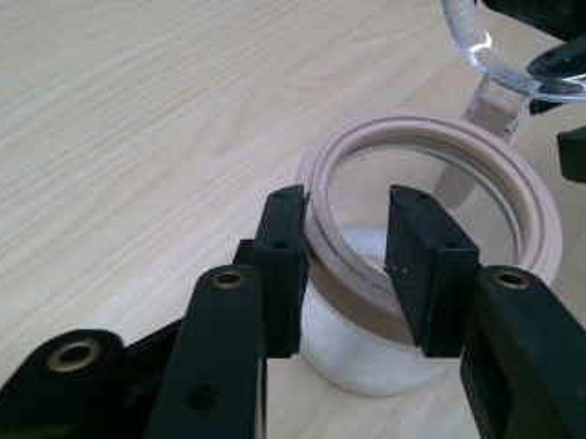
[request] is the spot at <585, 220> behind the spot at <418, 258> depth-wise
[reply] yes
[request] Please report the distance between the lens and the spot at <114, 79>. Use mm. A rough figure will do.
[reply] About 282 millimeters from the camera.
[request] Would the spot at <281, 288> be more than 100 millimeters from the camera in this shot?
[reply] no
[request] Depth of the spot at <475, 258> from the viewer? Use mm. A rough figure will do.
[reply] 76 millimeters or so.
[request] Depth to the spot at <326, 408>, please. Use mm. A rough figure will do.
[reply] 168 millimeters.
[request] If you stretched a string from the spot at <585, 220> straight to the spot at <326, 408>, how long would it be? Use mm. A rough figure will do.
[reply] Straight line: 190 millimeters.
